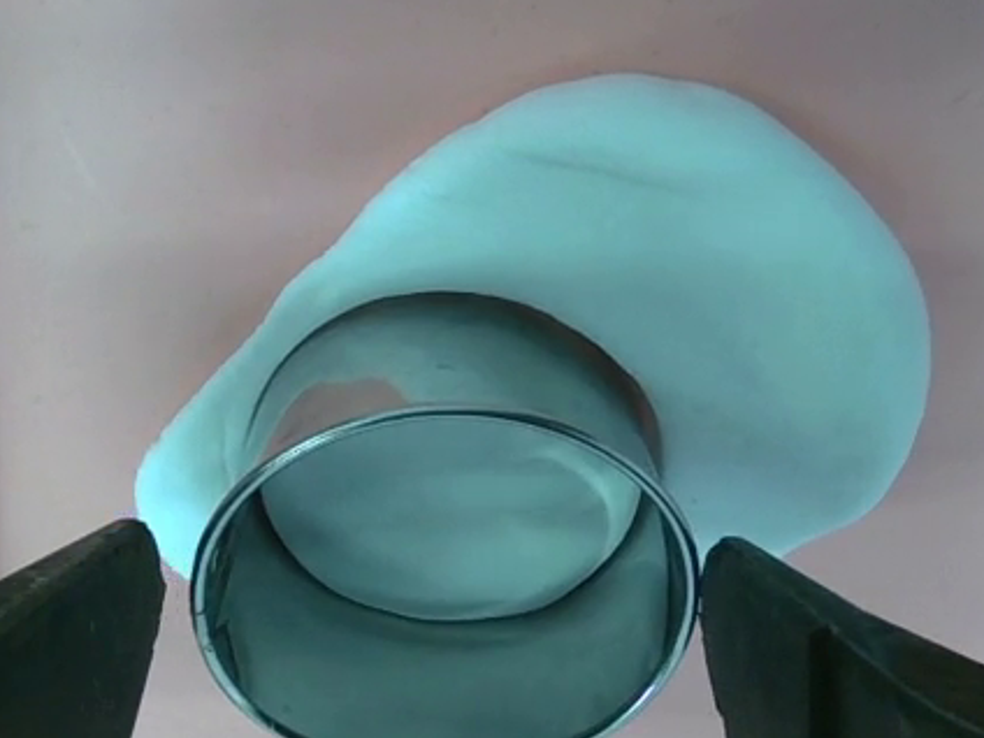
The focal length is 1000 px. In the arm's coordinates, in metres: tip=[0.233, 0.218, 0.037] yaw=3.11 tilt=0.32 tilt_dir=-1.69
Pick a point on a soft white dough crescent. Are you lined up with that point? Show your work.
Soft white dough crescent: pixel (623, 205)
Spot straight below the gripper: (427, 497)
Gap right in the image ≈ 0.027 m
Gap up in the image ≈ 0.049 m
Image right, in the arm's axes = (cos(yaw), sin(yaw)) = (cos(3.11), sin(3.11)) = (-1.000, 0.032)
Image up, in the arm's axes = (-sin(yaw), cos(yaw)) = (-0.032, -1.000)
Move = gap right × image right + gap up × image up = 0.027 × (-1.000, 0.032) + 0.049 × (-0.032, -1.000) = (-0.029, -0.048) m
Goal = tip + move = (0.233, 0.218) + (-0.029, -0.048) = (0.204, 0.170) m
Length of the move = √((-0.029)² + (-0.048)²) = 0.056 m
Lined up (within 0.02 m)? 0.056 ≥ 0.02, so no
